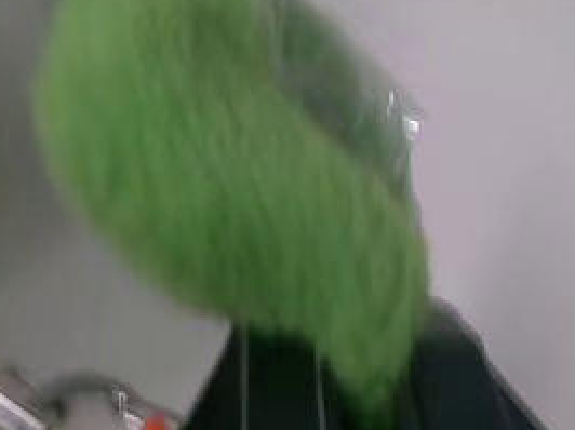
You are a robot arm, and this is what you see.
The distance from the camera to the green plush keychain at 228,186 is 0.07 metres.
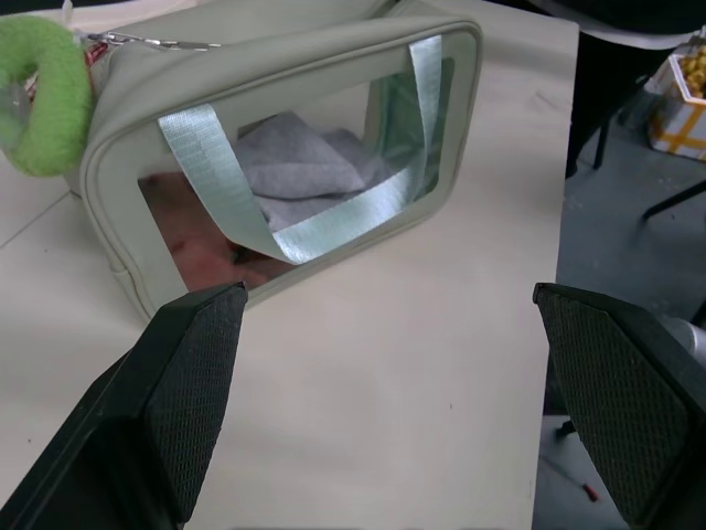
The distance from the camera to pixel 548,310 is 0.10 metres.
